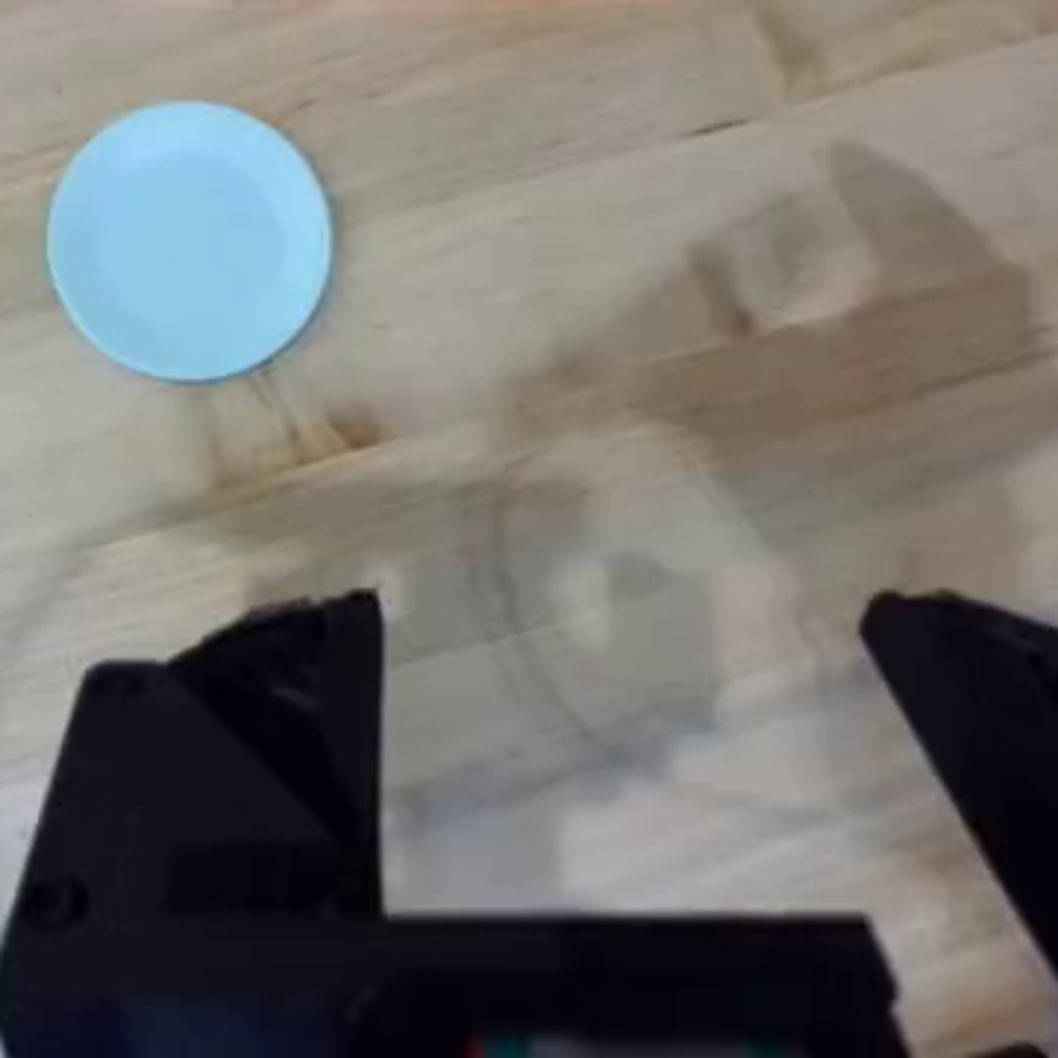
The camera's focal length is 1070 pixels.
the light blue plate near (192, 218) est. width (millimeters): 114
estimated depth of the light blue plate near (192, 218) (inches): 17.3
